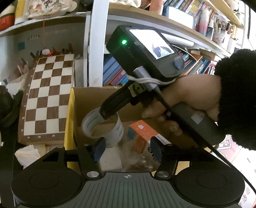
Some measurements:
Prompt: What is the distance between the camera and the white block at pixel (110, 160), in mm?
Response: Maybe 213 mm.

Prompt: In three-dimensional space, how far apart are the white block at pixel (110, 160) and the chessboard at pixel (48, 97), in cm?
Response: Just about 20.7 cm.

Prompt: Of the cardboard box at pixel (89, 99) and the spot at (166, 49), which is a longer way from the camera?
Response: The more distant is the cardboard box at pixel (89, 99).

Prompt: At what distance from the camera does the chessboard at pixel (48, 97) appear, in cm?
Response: About 24.3 cm from the camera.

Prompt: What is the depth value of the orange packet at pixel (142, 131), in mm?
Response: 252 mm or so.

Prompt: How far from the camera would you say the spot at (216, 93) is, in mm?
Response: Roughly 104 mm.

